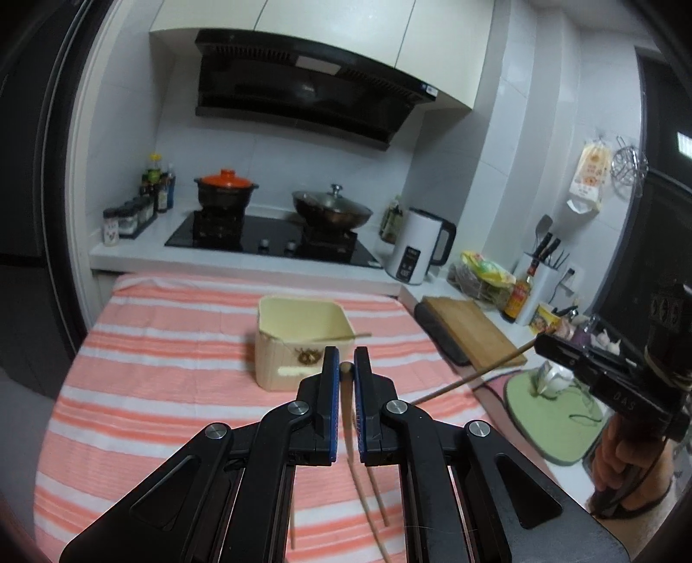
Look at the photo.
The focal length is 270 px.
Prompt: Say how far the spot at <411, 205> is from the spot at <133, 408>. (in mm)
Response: 1296

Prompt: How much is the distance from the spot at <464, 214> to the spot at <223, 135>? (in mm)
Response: 1059

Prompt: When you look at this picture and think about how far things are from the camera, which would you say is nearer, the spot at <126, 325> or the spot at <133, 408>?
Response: spot at <133, 408>

